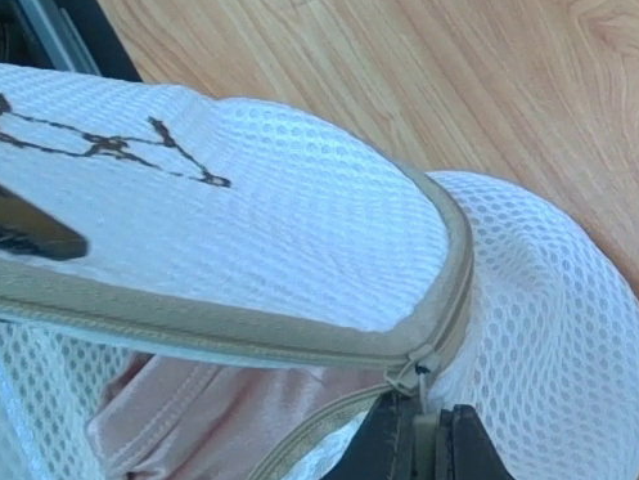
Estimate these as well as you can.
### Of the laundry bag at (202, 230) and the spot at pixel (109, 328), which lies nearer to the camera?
the spot at pixel (109, 328)

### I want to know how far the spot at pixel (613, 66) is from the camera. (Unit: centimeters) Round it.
about 29cm

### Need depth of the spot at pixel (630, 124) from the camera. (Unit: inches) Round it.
about 11in

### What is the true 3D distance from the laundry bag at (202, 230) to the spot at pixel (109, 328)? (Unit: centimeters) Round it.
about 3cm

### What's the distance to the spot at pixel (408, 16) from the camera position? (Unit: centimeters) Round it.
about 34cm

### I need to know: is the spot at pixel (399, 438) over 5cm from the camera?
yes

